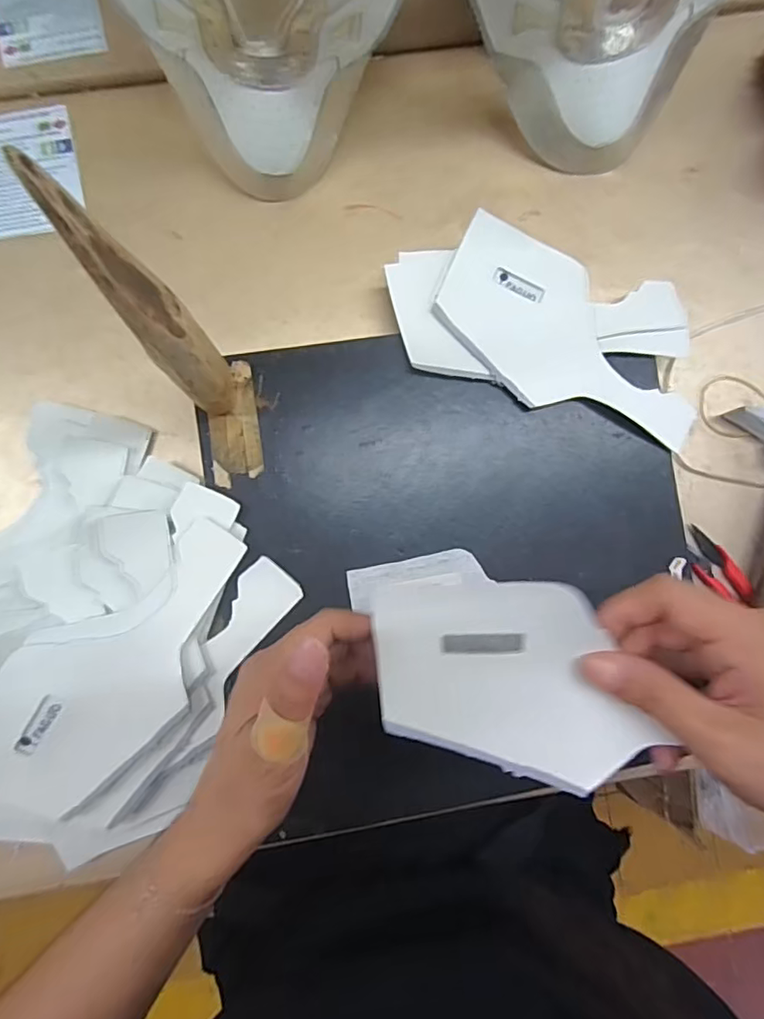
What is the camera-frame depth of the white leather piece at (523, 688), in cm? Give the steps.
Opposite edges: (374, 643), (677, 745)
True size across the view ≈ 13.9 cm
Apparent size = √((677 − 374)² + (745 − 643)²) = 320 px
Focal length ≈ 550 px
Distance from the camera = focal length × true size ÷ apparent size = 550 × 13.9 ÷ 320 = 23.9 cm
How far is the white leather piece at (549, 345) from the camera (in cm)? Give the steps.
Opposite edges: (467, 229), (679, 451)
True size across the view ≈ 19.9 cm
Apparent size = √((679 − 467)² + (451 − 229)²) = 307 px
Distance from the camera = focal length × true size ÷ apparent size = 550 × 19.9 ÷ 307 = 35.7 cm
